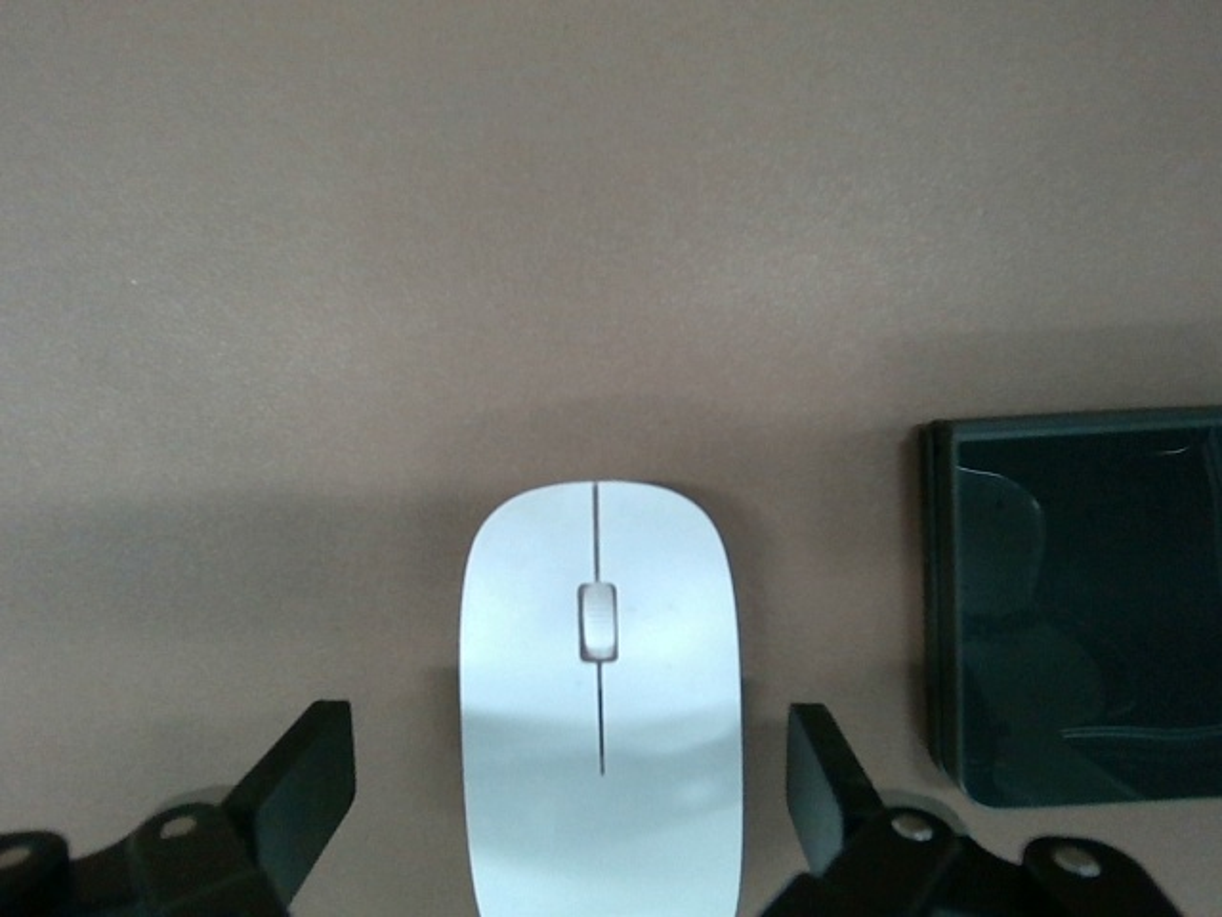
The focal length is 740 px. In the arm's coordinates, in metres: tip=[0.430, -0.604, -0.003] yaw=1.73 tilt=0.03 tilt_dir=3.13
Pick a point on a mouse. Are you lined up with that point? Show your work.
Mouse: at (600, 673)
Spot straight below the gripper: (570, 746)
Offset right in the picture ~ 0.007 m
Offset up in the picture ~ 0.023 m
Picture right, in the arm's axes = (cos(yaw), sin(yaw)) = (cos(1.73), sin(1.73)) = (-0.159, 0.987)
Picture up, in the arm's axes = (-sin(yaw), cos(yaw)) = (-0.987, -0.159)
Move = offset right * picture right + offset up * picture up = 0.007 * (-0.159, 0.987) + 0.023 * (-0.987, -0.159) = (-0.024, 0.003) m
Target = tip + move = (0.430, -0.604) + (-0.024, 0.003) = (0.406, -0.601) m
Distance to move = sqrt((-0.024)**2 + 0.003**2) = 0.024 m
Lined up (within 0.02 m)? 0.024 >= 0.02, so no
